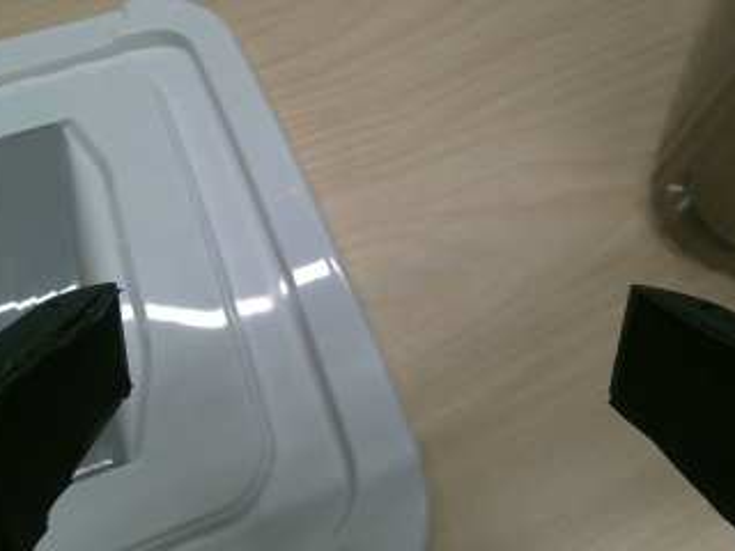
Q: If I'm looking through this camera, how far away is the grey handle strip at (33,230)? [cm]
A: 15.6 cm
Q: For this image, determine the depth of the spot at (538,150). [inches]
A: 7.5 in
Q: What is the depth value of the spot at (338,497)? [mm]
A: 133 mm
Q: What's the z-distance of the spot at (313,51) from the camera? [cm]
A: 20.8 cm
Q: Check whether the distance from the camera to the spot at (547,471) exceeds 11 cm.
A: yes
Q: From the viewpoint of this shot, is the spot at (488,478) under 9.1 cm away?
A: no
